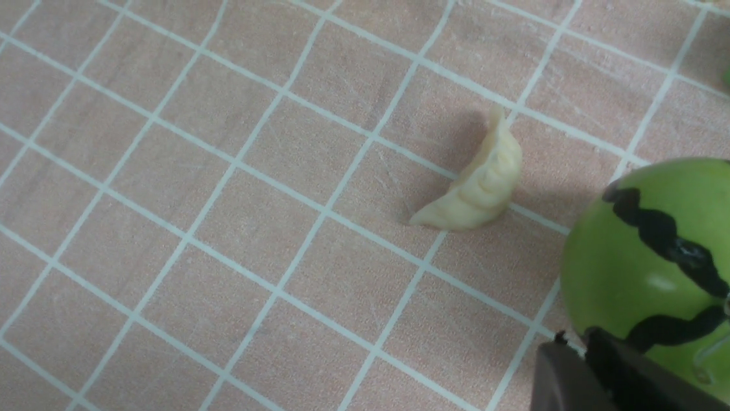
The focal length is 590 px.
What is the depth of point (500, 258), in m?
0.236
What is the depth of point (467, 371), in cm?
22.6
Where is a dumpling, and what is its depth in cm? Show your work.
Position in the image: (472, 203)
Edges: (462, 170), (508, 203)
Apparent size = sqrt((508 - 462)**2 + (203 - 170)**2) = 57 px
Physical size ~ 2.3 cm
Depth = focal length * physical size / apparent size = 590 * 2.3 / 57 = 23.8 cm
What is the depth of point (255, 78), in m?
0.274
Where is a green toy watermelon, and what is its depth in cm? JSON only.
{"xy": [654, 267], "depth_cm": 16.0}
